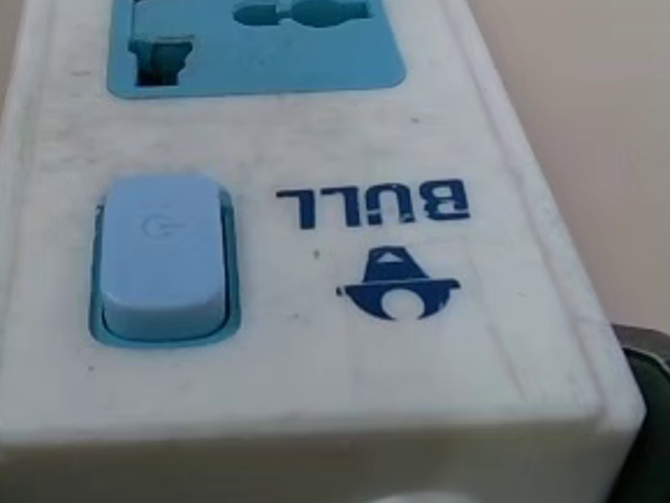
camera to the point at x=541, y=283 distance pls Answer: It's roughly 3.1 inches from the lens.
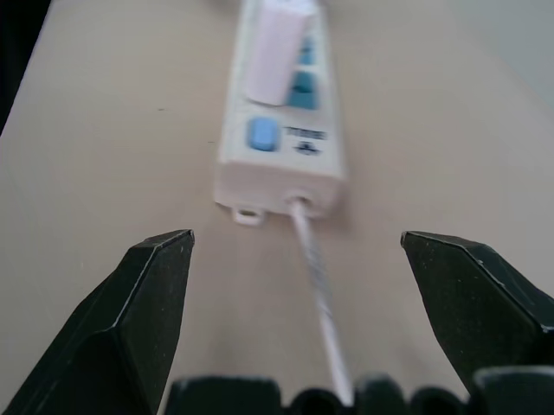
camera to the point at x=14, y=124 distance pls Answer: It's roughly 7.2 inches from the lens.
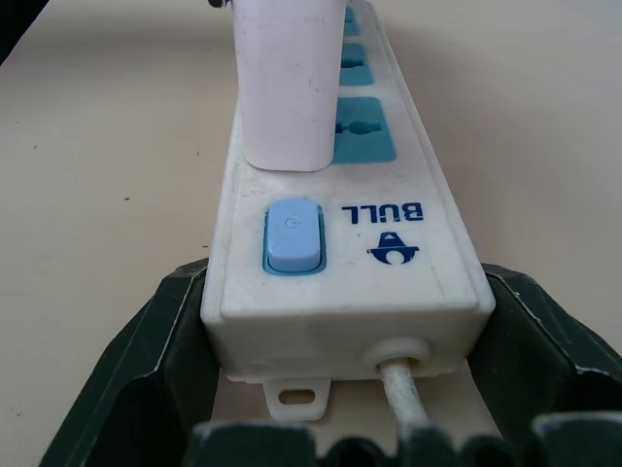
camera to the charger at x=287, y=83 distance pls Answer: It's roughly 3.1 inches from the lens.
